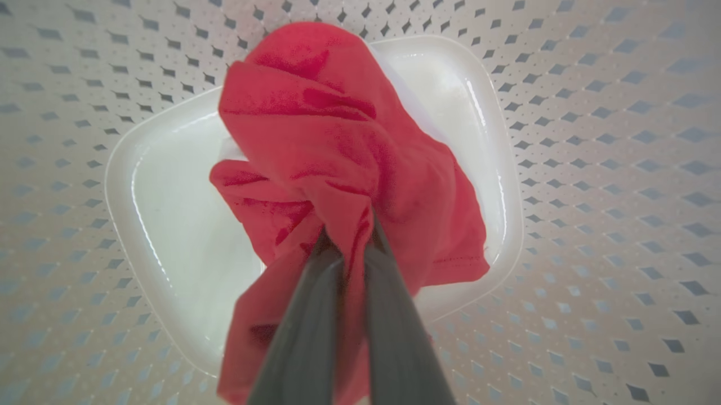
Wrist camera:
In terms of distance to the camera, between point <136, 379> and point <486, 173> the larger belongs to point <486, 173>.
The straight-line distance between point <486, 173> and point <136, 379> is 9.6 inches.
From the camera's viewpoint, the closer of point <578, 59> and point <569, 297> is point <578, 59>.
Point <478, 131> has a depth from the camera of 7.5 inches.
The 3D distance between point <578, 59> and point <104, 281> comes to 10.5 inches.
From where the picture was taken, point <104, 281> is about 5.8 inches away.
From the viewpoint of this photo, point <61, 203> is 5.1 inches away.
